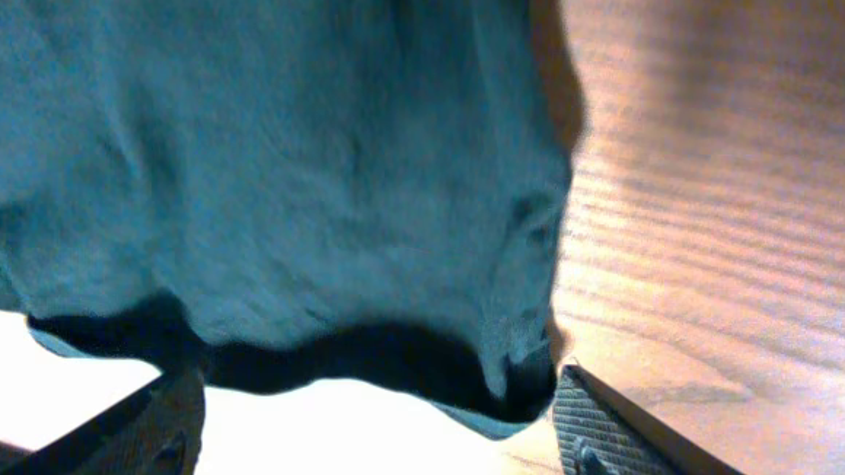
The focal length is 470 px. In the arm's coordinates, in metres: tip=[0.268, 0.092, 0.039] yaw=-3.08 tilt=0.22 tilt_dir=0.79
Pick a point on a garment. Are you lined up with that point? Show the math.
Garment: at (244, 166)
Spot straight below the gripper: (410, 249)
Offset right in the image ≈ -0.048 m
Offset up in the image ≈ 0.022 m
Image right, in the arm's axes = (cos(yaw), sin(yaw)) = (cos(-3.08), sin(-3.08)) = (-0.998, -0.062)
Image up, in the arm's axes = (-sin(yaw), cos(yaw)) = (0.062, -0.998)
Move = offset right × image right + offset up × image up = -0.048 × (-0.998, -0.062) + 0.022 × (0.062, -0.998) = (0.049, -0.019) m
Goal = tip + move = (0.268, 0.092) + (0.049, -0.019) = (0.317, 0.073) m
Distance to move = √(0.049² + (-0.019)²) = 0.053 m
Lined up (within 0.02 m)? 0.053 ≥ 0.02, so no
